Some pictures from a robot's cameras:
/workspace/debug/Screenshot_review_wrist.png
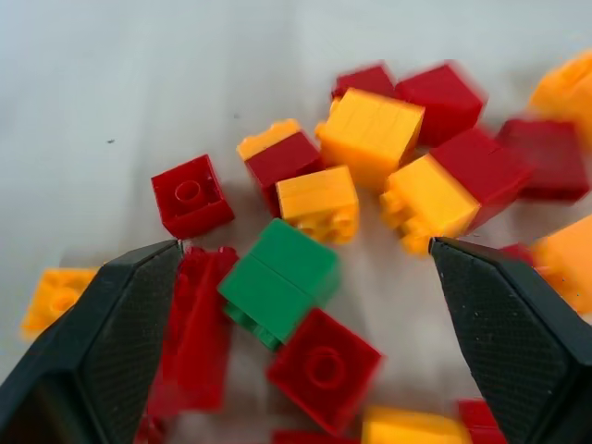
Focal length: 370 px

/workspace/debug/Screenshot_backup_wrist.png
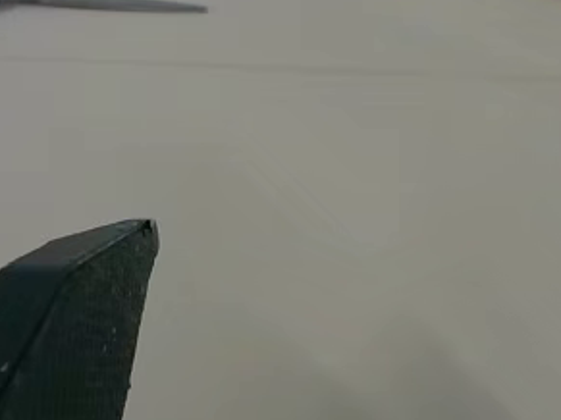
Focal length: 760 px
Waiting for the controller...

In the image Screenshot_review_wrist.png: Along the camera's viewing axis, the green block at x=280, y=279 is 0.128 m out.
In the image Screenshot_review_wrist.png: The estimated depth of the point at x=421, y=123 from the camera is 0.166 m.
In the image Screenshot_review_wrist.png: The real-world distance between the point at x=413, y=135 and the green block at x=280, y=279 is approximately 0.084 m.
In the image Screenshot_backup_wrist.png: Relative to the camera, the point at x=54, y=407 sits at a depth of 0.071 m.
